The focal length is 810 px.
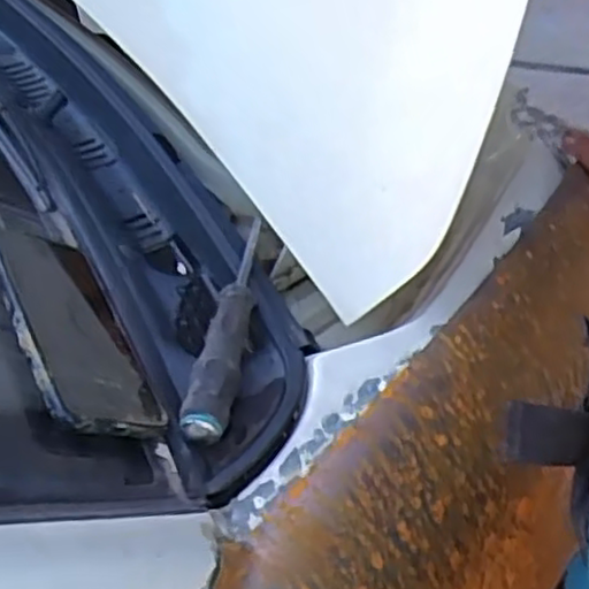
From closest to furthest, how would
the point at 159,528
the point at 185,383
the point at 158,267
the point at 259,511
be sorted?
the point at 159,528, the point at 259,511, the point at 185,383, the point at 158,267

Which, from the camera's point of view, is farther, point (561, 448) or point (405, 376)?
point (405, 376)

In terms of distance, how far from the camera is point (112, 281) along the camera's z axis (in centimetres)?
56.2

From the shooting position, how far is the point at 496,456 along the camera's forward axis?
0.553 metres

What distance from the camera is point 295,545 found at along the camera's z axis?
44.9 cm

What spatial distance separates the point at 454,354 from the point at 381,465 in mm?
105

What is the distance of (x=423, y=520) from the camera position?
0.499 m

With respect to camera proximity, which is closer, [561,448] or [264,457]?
[561,448]

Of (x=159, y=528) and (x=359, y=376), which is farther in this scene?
(x=359, y=376)

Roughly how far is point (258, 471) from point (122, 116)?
35.1 cm

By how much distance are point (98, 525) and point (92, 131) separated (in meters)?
0.435

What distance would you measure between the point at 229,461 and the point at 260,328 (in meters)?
0.104

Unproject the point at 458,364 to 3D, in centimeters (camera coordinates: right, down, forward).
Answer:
(11.3, 4.8, 55.0)

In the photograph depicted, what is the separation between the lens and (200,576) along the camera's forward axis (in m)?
0.414

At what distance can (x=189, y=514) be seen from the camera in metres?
0.434

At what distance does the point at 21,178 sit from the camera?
60.8 cm

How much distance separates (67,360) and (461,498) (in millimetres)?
268

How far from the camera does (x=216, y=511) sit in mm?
455

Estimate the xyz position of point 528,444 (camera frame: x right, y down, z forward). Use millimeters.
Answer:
(122, 78, 415)

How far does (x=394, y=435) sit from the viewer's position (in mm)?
503

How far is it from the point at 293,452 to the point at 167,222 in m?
0.245

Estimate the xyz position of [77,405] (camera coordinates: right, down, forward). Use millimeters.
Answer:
(-115, 59, 433)

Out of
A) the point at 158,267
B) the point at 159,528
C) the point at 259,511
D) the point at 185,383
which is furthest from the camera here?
the point at 158,267
